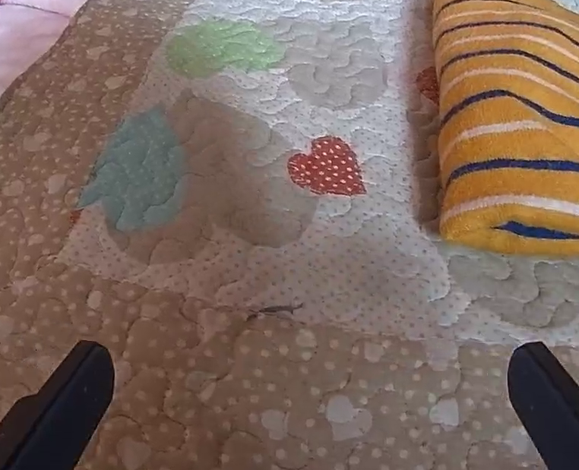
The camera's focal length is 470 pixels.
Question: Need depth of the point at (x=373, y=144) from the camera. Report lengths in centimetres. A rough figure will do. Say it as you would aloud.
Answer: twenty-six centimetres

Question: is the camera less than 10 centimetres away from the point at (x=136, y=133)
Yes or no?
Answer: no

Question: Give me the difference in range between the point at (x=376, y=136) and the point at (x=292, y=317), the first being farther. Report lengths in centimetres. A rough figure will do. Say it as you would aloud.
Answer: seven centimetres

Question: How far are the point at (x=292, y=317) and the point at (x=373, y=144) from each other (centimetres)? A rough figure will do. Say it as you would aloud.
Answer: twelve centimetres

